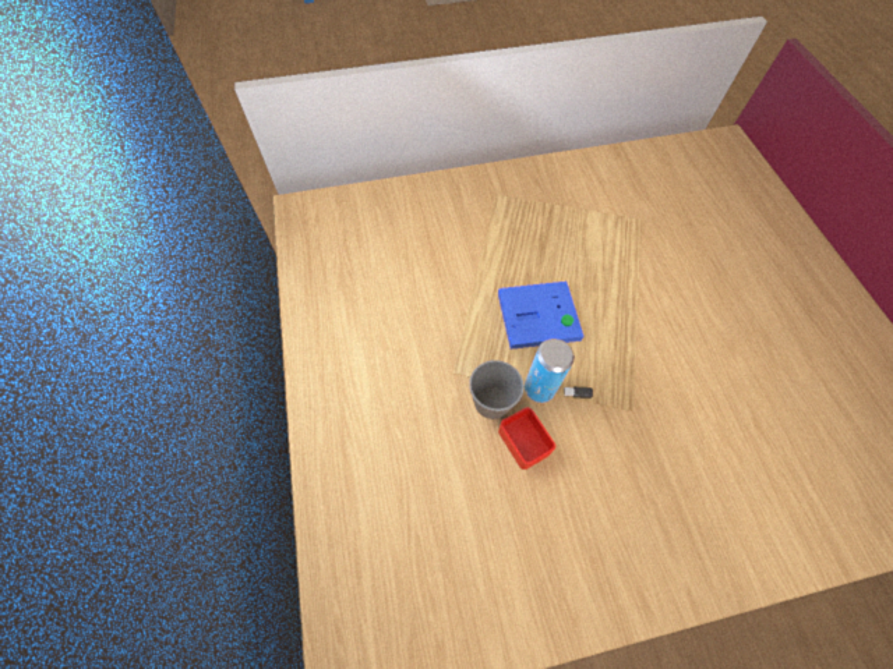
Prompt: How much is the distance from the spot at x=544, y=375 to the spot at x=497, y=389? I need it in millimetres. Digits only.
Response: 120

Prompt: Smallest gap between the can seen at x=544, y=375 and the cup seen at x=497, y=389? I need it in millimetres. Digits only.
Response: 18

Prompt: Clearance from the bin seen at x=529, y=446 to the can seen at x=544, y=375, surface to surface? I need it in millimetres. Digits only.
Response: 26

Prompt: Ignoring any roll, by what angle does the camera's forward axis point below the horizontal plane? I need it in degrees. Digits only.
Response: 62

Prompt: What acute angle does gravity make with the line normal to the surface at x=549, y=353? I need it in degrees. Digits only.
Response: 2

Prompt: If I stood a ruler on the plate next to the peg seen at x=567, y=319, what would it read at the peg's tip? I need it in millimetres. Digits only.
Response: 7

